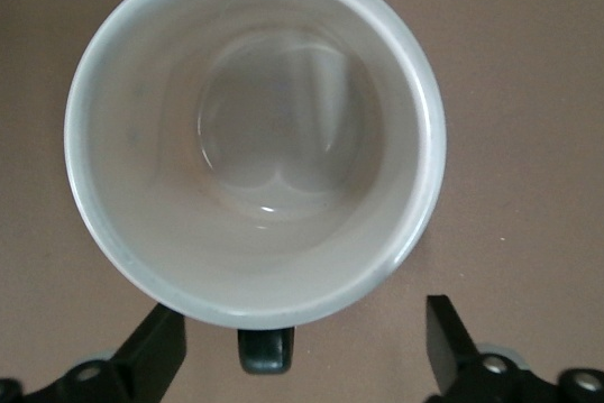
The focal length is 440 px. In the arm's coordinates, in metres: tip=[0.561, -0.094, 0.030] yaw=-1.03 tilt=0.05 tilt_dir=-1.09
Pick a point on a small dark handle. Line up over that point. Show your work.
Small dark handle: pixel (267, 349)
Going straight down, the gripper lands at: (306, 304)
Offset right in the image ≈ -0.011 m
Offset up in the image ≈ 0.001 m
Image right, in the arm's axes = (cos(yaw), sin(yaw)) = (cos(-1.03), sin(-1.03)) = (0.515, -0.857)
Image up, in the arm's axes = (-sin(yaw), cos(yaw)) = (0.857, 0.515)
Move = offset right × image right + offset up × image up = -0.011 × (0.515, -0.857) + 0.001 × (0.857, 0.515) = (-0.005, 0.010) m
New position = tip + move = (0.561, -0.094) + (-0.005, 0.010) = (0.556, -0.084) m
Length of the move = √((-0.005)² + 0.010²) = 0.011 m
Lined up before the move (within 0.02 m)? 0.011 < 0.02, so yes
